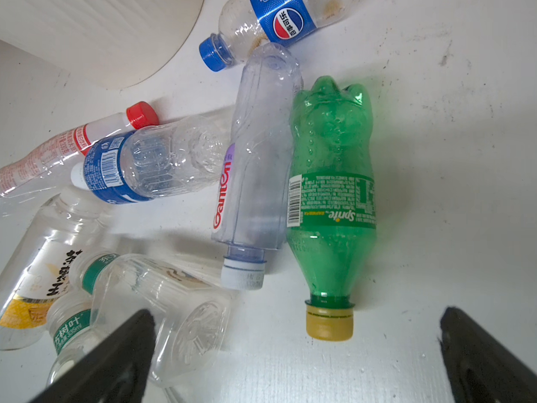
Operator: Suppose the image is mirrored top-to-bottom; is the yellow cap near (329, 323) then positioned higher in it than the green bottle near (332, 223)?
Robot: yes
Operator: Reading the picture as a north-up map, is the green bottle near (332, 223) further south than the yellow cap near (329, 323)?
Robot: no
